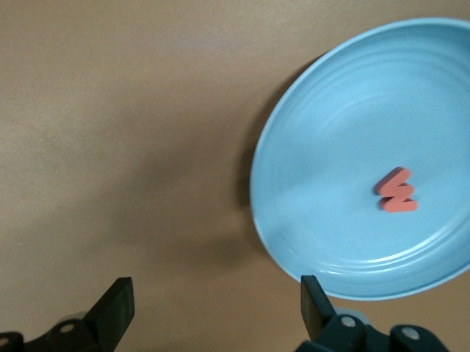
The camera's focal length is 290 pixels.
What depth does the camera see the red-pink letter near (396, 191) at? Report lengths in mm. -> 205mm
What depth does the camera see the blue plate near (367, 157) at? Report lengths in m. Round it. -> 0.20m
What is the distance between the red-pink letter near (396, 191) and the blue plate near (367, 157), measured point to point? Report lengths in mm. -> 33mm
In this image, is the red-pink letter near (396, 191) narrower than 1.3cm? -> No
